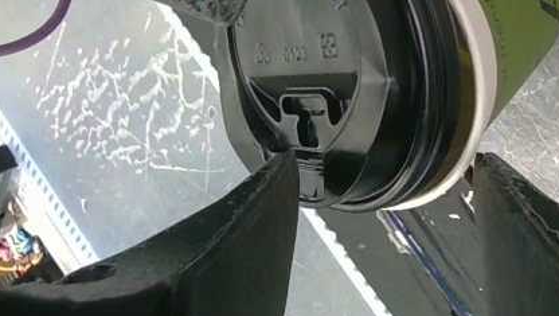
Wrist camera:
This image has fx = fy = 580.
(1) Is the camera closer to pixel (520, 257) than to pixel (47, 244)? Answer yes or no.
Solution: Yes.
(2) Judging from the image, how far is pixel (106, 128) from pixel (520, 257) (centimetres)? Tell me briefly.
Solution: 48 centimetres
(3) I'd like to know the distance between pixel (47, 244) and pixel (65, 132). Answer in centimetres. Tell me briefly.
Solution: About 21 centimetres.
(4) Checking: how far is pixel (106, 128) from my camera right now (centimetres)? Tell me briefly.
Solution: Close to 53 centimetres.
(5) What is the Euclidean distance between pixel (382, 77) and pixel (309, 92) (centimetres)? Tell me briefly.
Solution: Approximately 3 centimetres.
